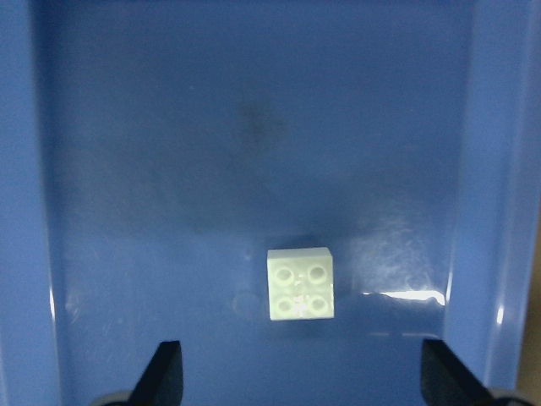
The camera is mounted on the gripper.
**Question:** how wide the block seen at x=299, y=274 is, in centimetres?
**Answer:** Approx. 3.2 cm

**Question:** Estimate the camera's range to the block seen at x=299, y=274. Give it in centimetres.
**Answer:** Approx. 19.2 cm

